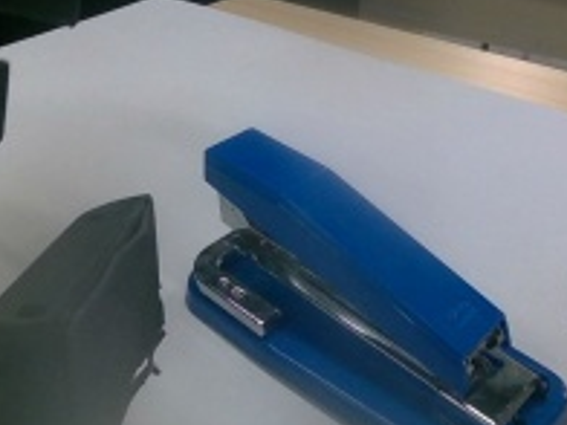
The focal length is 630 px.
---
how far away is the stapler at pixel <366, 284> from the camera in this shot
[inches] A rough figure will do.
7
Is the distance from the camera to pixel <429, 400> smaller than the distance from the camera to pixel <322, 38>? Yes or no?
yes
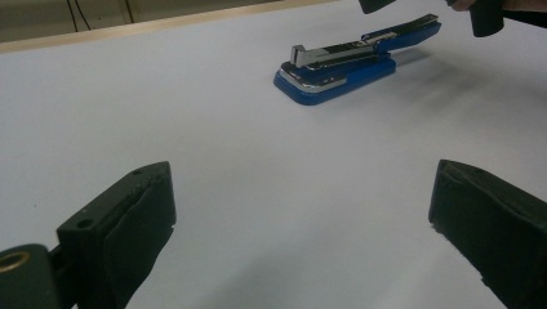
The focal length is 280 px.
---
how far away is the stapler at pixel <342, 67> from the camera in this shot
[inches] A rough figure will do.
11
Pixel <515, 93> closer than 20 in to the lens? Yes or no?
yes
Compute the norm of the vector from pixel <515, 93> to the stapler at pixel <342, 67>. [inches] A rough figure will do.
7
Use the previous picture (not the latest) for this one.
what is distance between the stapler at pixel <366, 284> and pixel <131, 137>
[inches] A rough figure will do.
8
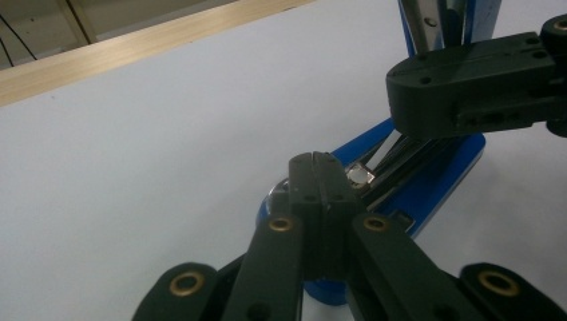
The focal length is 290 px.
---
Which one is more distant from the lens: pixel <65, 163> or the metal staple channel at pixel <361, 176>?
pixel <65, 163>
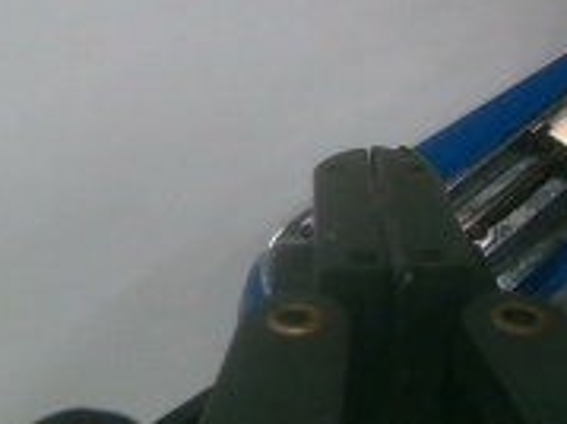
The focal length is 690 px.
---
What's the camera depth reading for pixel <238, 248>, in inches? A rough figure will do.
6
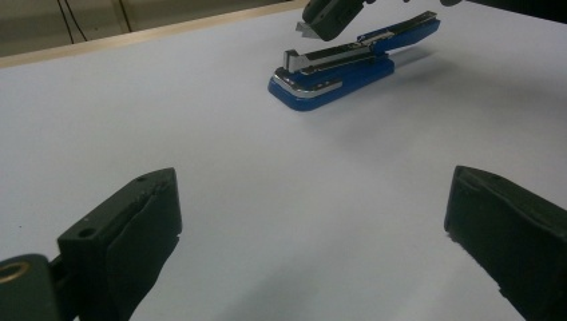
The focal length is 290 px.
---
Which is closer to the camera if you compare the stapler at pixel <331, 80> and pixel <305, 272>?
pixel <305, 272>
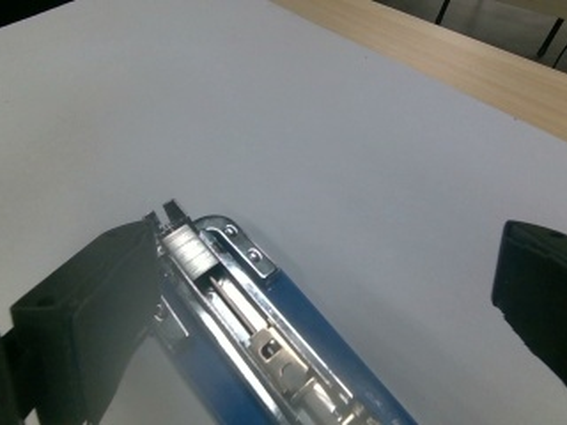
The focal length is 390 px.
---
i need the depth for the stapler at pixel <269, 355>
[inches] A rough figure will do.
5
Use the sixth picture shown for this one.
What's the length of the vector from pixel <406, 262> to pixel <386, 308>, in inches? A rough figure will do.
1
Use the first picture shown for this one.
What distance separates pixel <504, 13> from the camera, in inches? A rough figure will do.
56
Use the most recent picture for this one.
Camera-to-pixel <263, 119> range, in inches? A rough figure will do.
10
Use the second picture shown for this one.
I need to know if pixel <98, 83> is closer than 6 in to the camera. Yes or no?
no
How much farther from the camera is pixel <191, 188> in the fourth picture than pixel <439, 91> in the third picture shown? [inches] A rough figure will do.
3
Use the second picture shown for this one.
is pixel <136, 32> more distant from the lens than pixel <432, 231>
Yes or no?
yes
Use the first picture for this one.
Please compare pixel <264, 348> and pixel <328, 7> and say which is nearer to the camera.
pixel <264, 348>
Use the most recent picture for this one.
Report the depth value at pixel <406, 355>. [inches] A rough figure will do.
6
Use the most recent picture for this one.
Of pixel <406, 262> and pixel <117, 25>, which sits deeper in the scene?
pixel <117, 25>
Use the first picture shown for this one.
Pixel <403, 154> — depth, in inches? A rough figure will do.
12
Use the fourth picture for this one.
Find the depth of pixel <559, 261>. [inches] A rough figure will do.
5
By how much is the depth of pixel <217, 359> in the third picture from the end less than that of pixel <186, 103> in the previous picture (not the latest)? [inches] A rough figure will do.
5
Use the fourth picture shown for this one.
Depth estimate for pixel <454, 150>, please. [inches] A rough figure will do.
6
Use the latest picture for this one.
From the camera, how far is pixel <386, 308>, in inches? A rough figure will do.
6
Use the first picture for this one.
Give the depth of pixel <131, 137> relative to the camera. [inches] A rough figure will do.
14
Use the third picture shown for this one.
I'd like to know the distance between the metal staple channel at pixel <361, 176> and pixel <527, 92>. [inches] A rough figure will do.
2
